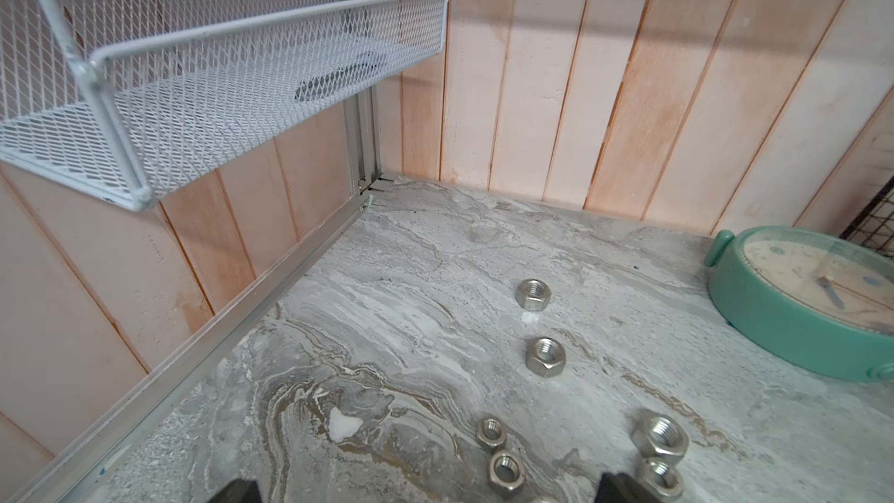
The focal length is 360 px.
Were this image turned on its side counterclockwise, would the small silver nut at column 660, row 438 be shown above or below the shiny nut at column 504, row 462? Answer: above
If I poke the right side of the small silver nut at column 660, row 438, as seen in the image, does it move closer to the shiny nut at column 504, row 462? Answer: yes
